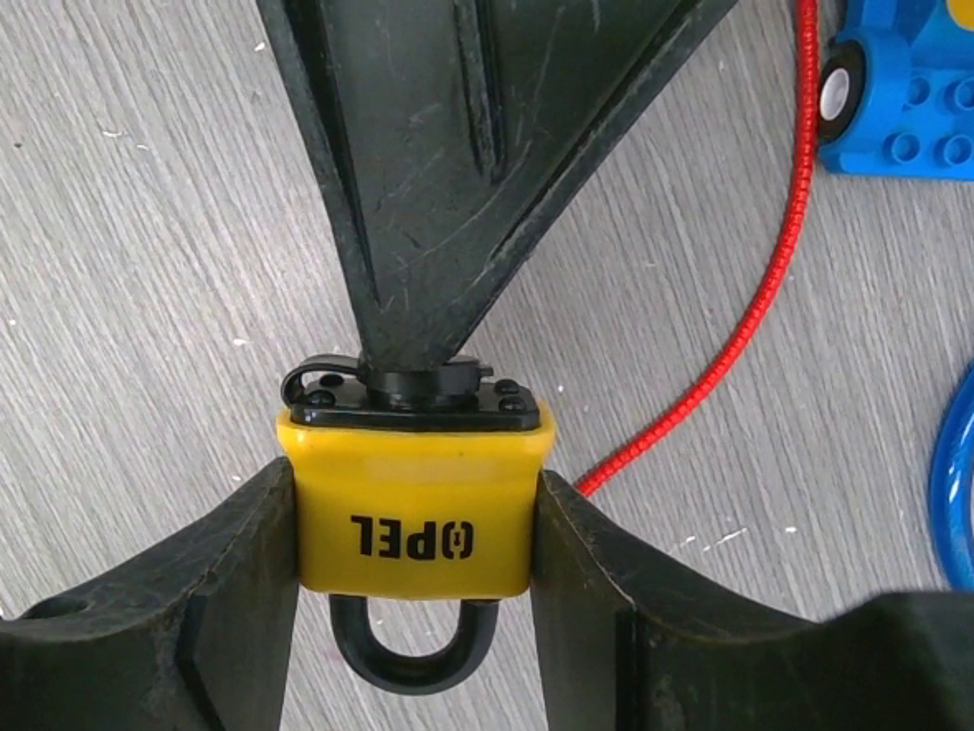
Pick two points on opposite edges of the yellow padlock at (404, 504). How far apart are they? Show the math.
Real span ≈ 4.2 cm
Edges: (298, 508), (534, 500)
Apparent span = sqrt((534 - 298)^2 + (508 - 500)^2) = 236 px
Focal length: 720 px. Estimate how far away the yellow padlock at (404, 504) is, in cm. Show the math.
Depth = focal length * real span / apparent span = 720 * 4.2 / 236 = 12.8 cm
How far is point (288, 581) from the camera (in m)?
0.125
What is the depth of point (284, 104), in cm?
22.9
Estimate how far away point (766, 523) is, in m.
0.264
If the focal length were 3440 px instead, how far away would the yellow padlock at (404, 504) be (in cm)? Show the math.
Depth = focal length * real span / apparent span = 3440 * 4.2 / 236 = 61.2 cm
